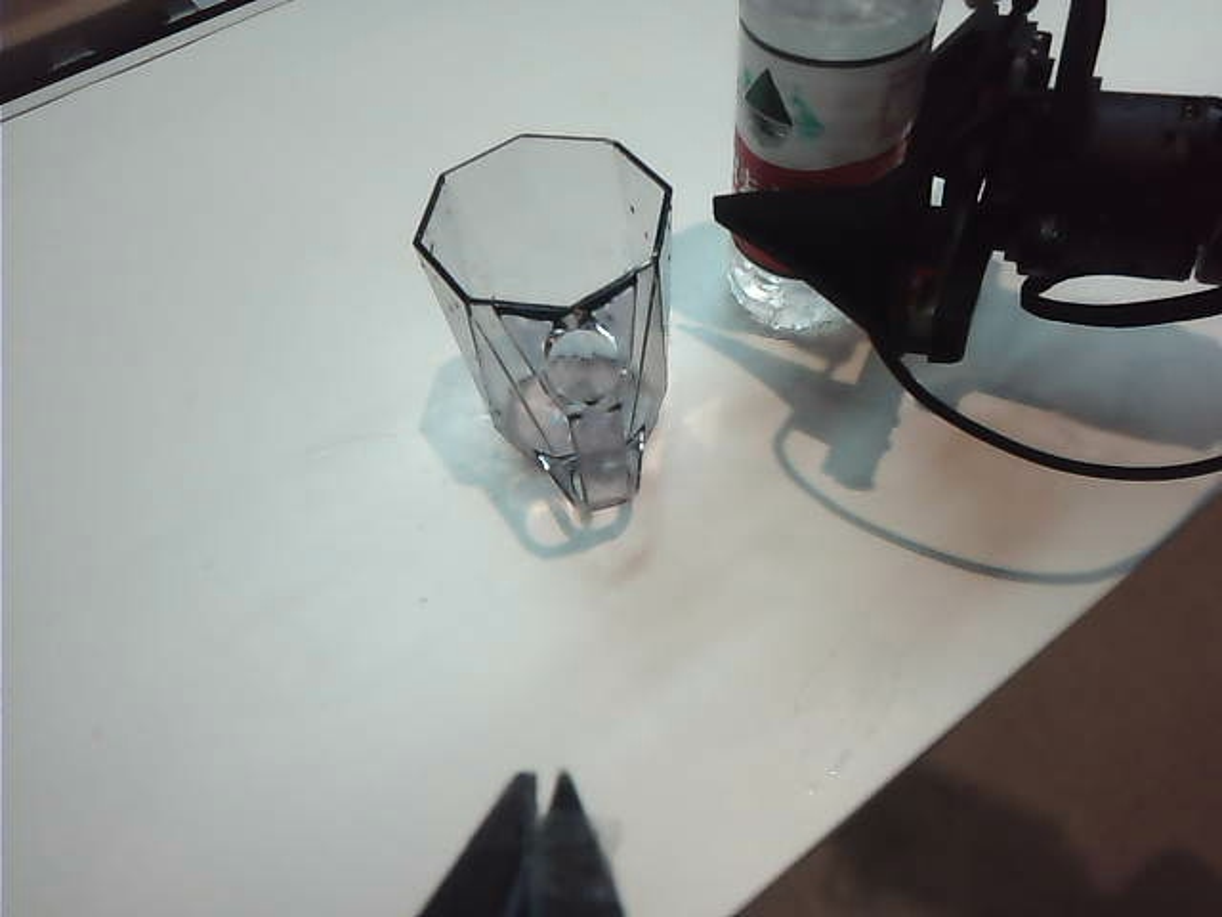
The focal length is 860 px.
**Question:** A curtain drawn across the picture starting from the left side would cover which first, the mug or the bottle at <827, 136>?
**Answer:** the mug

**Question:** A curtain is raised over the photo from its bottom edge. Which of the mug or the bottle at <827, 136> gets covered first?
**Answer:** the mug

**Question:** Is the mug the wrong answer to 'which is more to the left in this image, the mug or the bottle at <827, 136>?'
**Answer:** no

**Question:** If a horizontal line sweeps up the photo from its bottom edge, which would it touch first, the mug or the bottle at <827, 136>?
**Answer:** the mug

